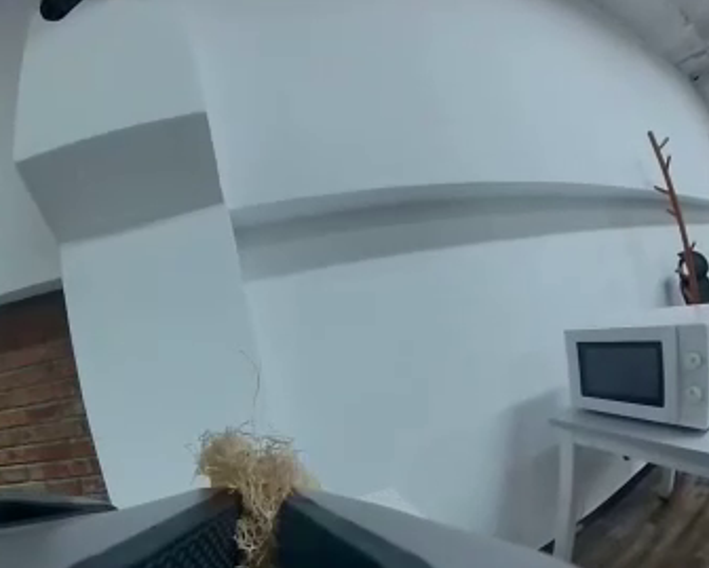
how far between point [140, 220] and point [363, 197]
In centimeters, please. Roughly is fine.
about 55cm

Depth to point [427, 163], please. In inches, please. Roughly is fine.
about 35in

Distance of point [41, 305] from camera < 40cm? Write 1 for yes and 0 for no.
0

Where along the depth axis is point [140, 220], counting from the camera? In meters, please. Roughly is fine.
about 0.57m

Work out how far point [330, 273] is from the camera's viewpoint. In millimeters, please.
about 896mm

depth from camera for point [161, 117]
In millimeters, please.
about 493mm

